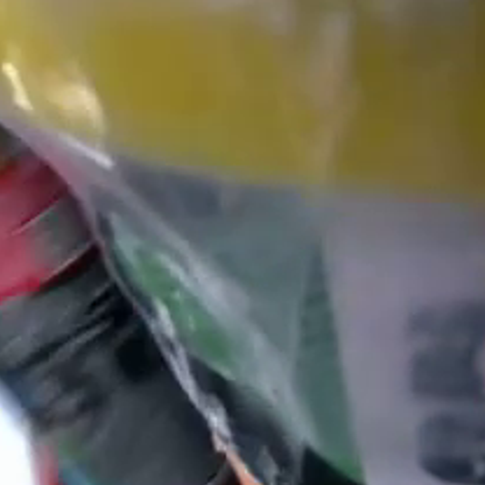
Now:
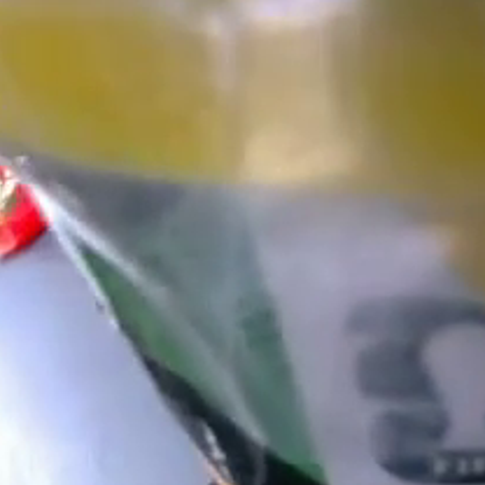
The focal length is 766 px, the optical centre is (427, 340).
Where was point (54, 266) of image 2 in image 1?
hidden
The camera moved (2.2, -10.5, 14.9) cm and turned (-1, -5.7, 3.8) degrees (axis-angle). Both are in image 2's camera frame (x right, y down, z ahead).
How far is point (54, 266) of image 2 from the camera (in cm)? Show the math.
In image 1: hidden, so can't triangulate
Estimated depth ≈ 37.1 cm
